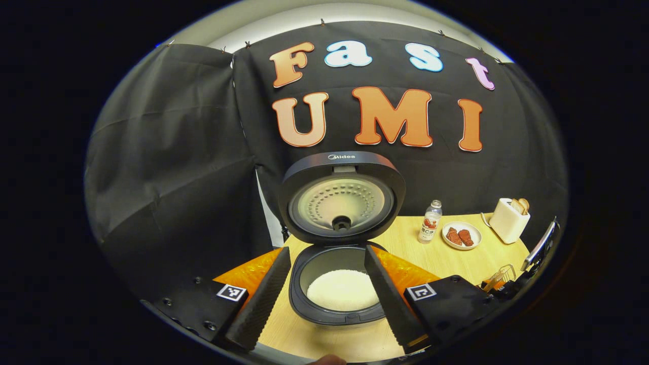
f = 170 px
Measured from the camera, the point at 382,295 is 0.082 m away.
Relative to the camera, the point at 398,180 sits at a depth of 0.238 m.
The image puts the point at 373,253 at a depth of 0.127 m.
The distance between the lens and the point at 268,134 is 0.942 m.
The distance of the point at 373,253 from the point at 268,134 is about 1.004 m.
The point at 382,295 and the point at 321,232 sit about 0.293 m from each other.
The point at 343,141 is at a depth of 0.742 m.
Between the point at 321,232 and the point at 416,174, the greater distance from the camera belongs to the point at 416,174.
